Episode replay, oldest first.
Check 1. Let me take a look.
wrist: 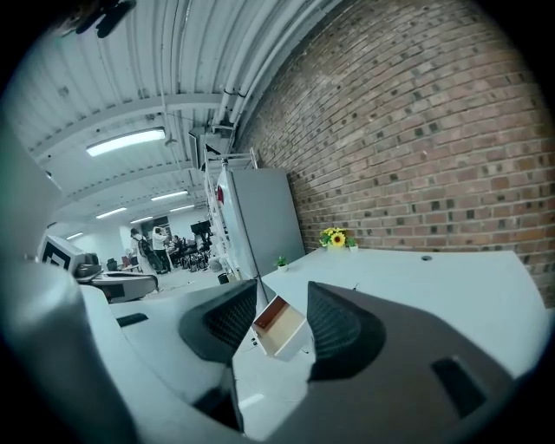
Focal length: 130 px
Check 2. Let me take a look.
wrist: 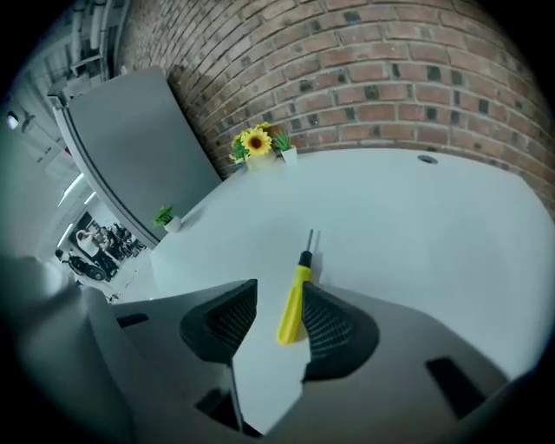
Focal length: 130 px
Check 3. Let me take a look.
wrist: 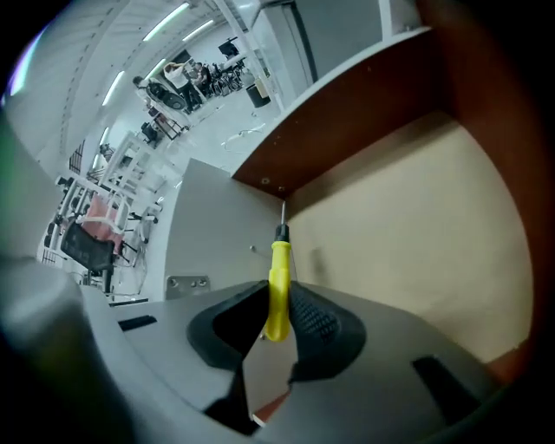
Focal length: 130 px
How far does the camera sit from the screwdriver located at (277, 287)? Looks like 0.105 metres.
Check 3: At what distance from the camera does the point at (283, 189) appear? Looks like 0.195 metres.
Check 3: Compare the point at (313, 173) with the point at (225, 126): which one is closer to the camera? The point at (313, 173) is in front.
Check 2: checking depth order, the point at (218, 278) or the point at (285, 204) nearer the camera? That's the point at (218, 278).
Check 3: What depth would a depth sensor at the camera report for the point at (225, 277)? Somewhere near 0.117 metres.
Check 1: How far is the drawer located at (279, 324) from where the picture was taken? Looks like 0.665 metres.
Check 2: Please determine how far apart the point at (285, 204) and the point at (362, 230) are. approx 0.154 metres
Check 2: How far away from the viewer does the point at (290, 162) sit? About 0.430 metres from the camera.
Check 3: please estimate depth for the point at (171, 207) The depth is 1.271 metres.
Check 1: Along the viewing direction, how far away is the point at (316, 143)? Approximately 0.860 metres.
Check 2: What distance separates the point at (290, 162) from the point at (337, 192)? Estimated: 0.249 metres.
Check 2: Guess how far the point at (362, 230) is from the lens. Roughly 0.168 metres.
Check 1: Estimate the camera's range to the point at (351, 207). 0.779 metres, roughly.
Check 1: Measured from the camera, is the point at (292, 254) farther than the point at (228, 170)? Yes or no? Yes.
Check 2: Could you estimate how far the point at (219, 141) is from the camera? About 0.606 metres from the camera.
